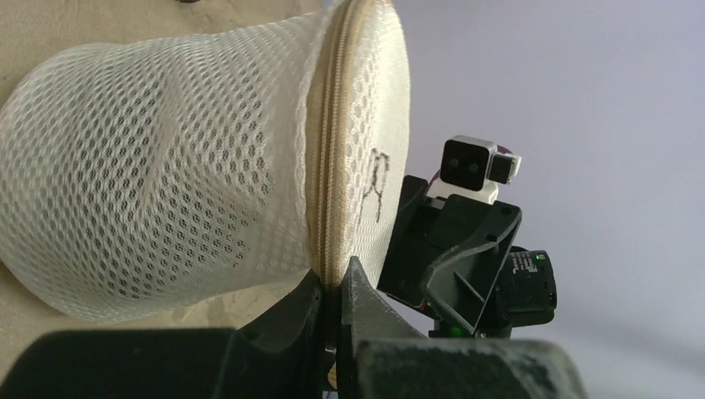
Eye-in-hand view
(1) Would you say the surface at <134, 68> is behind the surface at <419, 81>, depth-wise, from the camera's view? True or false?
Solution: False.
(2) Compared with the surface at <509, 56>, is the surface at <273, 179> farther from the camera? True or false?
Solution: False.
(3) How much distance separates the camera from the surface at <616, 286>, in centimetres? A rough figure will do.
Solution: 63
